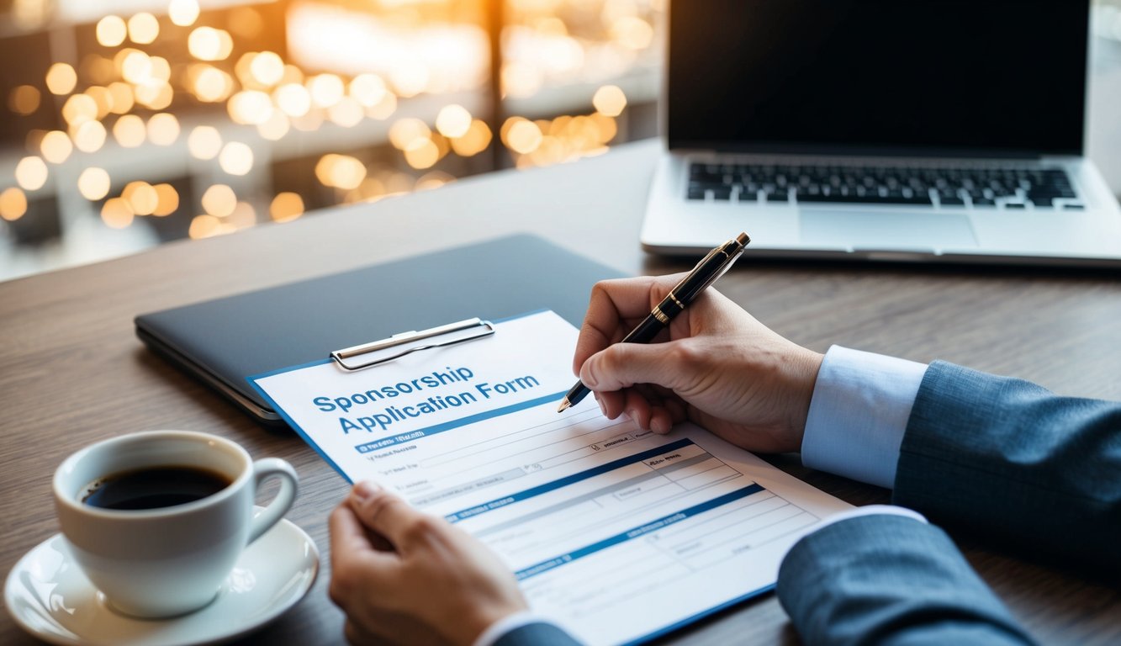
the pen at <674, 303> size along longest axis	0.146 m
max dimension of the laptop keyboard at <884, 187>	0.294 m
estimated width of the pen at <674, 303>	0.012 m
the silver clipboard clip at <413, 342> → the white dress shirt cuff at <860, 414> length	0.277 m
